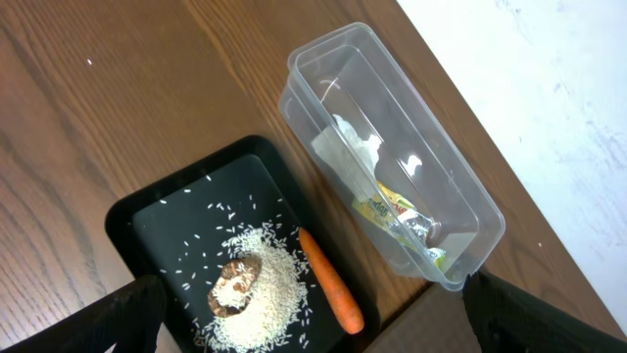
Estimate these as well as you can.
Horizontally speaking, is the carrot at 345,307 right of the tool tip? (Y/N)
Y

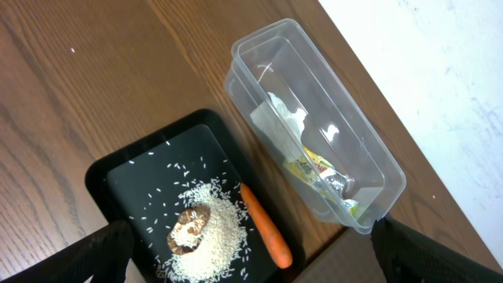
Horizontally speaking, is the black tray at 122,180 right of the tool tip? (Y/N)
N

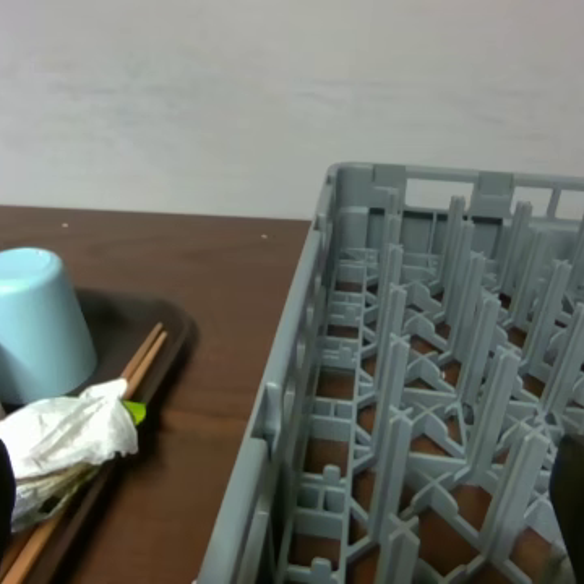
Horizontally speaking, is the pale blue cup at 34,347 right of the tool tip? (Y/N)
N

